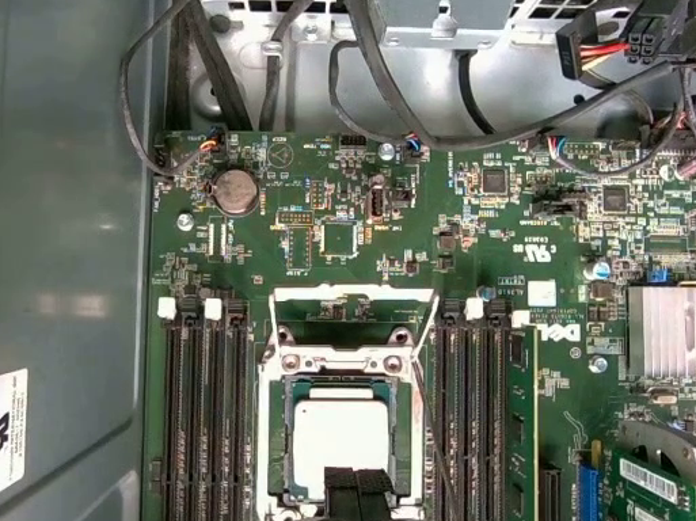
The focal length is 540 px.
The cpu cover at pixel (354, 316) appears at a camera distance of 9.9 inches.
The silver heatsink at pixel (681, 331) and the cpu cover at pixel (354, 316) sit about 5.8 inches from each other.
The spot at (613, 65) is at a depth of 10.9 inches.
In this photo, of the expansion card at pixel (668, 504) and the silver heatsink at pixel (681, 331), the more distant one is the silver heatsink.
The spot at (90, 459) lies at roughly 7.3 inches from the camera.
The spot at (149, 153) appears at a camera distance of 9.6 inches.
